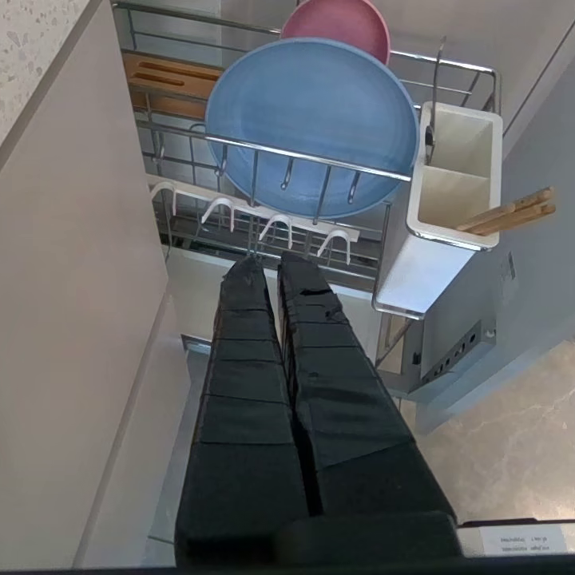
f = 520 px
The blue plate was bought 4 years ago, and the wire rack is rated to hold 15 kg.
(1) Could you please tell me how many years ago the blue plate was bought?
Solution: 4 years ago
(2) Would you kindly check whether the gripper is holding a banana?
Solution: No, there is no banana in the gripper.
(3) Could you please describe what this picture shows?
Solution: A black two-fingered gripper reaches into a pull-out wire dish rack holding a blue plate, a pink round dish, a wooden board and a white holder with wooden utensils.
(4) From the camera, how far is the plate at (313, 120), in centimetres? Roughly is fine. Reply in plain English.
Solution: Along the camera's viewing axis, the plate at (313, 120) is 48 centimetres out.
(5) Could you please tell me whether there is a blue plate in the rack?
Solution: Yes, there is.
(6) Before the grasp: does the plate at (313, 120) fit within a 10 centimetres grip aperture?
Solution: No
